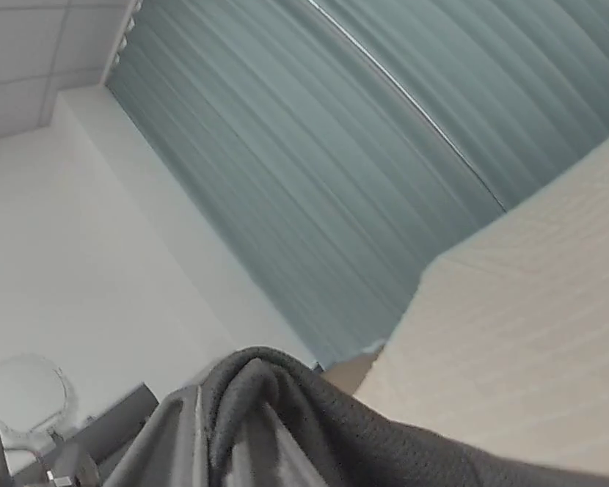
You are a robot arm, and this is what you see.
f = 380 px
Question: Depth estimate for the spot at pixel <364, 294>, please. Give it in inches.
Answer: 95 in

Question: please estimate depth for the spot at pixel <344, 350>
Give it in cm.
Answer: 267 cm

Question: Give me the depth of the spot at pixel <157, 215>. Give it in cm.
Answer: 252 cm

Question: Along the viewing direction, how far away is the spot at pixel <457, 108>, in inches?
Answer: 68 in

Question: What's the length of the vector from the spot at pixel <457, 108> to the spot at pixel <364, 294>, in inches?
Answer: 47 in

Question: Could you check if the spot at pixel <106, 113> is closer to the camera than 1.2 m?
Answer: no

